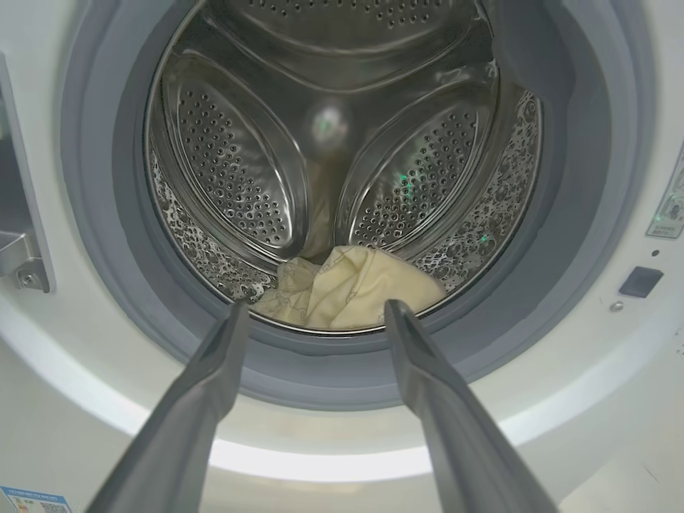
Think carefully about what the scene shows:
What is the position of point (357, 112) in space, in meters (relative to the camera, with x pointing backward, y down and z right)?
(-0.389, -0.161, 0.017)

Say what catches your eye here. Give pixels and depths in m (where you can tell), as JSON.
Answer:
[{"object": "grey gasket", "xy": [95, 214], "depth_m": 0.158}, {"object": "cream-yellow garment", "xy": [352, 288], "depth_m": 0.351}, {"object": "drum", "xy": [237, 170]}]

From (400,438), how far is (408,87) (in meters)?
0.34

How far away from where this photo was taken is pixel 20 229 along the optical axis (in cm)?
15.8

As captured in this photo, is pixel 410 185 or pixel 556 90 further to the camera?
pixel 410 185

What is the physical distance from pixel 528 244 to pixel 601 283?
47 millimetres

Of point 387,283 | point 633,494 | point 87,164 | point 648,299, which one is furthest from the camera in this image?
point 633,494

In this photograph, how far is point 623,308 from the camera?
225 mm

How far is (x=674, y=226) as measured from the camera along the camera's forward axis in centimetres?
19.9

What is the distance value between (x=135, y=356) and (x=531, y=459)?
300 mm

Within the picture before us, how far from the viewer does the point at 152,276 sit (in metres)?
0.19

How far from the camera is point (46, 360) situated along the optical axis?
20.0cm

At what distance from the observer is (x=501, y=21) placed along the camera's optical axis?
0.614ft

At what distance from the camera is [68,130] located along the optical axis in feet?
0.45

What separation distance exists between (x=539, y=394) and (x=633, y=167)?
0.17 meters

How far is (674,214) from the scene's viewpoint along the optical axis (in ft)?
0.64

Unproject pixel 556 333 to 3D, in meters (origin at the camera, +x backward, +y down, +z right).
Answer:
(-0.237, 0.050, 0.137)

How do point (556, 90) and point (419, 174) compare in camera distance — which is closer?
point (556, 90)
